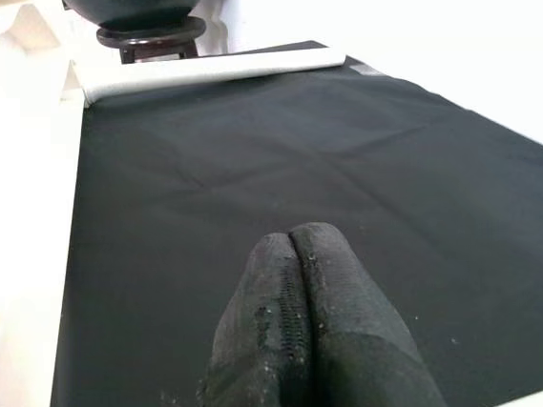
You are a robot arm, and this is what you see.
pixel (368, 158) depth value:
46.5 cm.
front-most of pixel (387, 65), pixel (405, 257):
Pixel (405, 257).
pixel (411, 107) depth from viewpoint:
58.5 cm.
